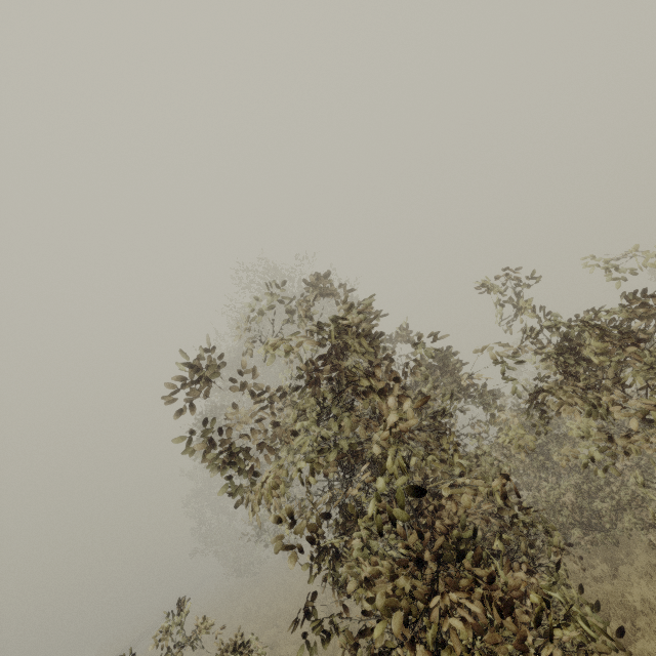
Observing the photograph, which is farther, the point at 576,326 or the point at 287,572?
the point at 287,572

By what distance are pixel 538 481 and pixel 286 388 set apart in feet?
27.2

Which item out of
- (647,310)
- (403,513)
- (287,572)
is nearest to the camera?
(403,513)

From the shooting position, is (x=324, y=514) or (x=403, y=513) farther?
(x=324, y=514)

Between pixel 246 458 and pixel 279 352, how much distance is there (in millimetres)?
1327

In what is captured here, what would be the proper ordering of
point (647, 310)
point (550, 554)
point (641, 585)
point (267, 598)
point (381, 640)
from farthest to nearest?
point (267, 598), point (641, 585), point (550, 554), point (647, 310), point (381, 640)

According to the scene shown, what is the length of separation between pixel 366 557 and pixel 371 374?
7.03ft

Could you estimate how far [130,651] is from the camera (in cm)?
450

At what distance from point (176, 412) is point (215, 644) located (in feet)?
12.7

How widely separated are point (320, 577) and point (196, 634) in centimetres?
1905

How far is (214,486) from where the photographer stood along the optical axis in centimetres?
3206

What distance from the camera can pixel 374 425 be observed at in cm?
396

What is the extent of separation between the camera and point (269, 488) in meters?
3.42

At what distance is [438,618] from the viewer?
3.12 m

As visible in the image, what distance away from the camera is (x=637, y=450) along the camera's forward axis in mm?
3939

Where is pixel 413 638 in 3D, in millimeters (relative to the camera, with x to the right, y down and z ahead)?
(800, 2899, 3066)

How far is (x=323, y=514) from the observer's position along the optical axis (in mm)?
3650

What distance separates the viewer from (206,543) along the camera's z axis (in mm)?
30016

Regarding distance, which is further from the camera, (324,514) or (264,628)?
(264,628)

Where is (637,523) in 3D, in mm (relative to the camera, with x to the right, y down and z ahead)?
(6945, 4388, 7371)

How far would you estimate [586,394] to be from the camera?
401 cm
